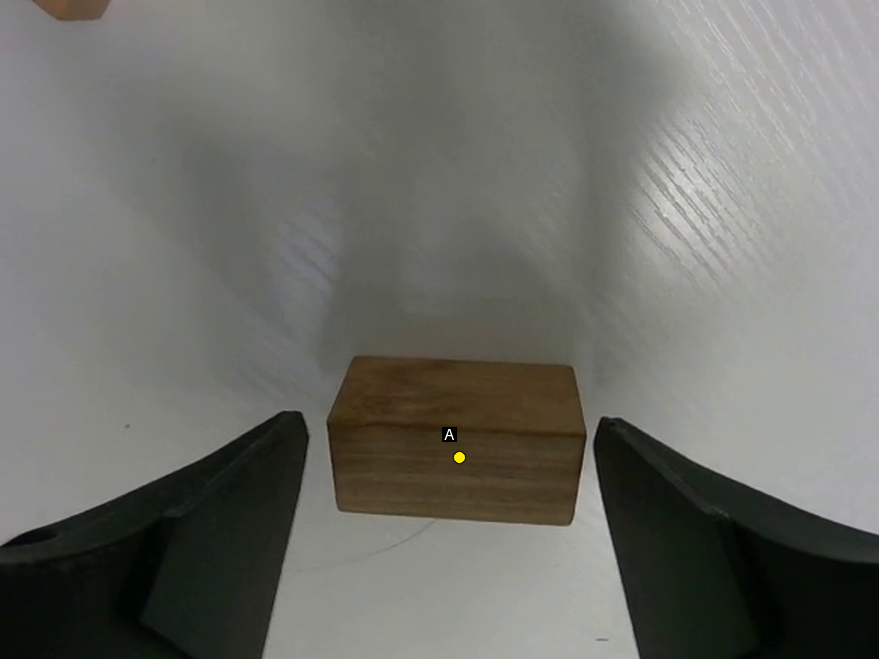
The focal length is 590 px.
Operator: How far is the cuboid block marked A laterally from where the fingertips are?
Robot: 0.3cm to the right
